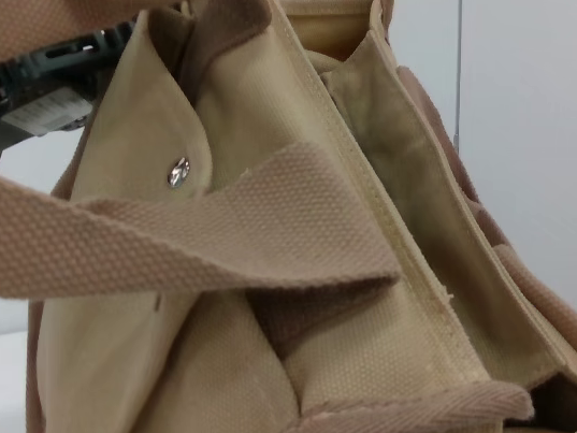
From the viewpoint of this photo, point 447,69 is 579 millimetres away.
Point 576,205 has a depth from the camera of 509 millimetres.
Taking depth into account, point 447,69 and point 553,59 are 95 millimetres apart.
Point 499,5 lies at a distance from point 553,228 of about 190 millimetres.
The range from the camera to point 505,183 is 548 millimetres.
The camera sees point 499,5 at a depth of 542 millimetres.
The camera is separated from point 481,149 by 561 millimetres.
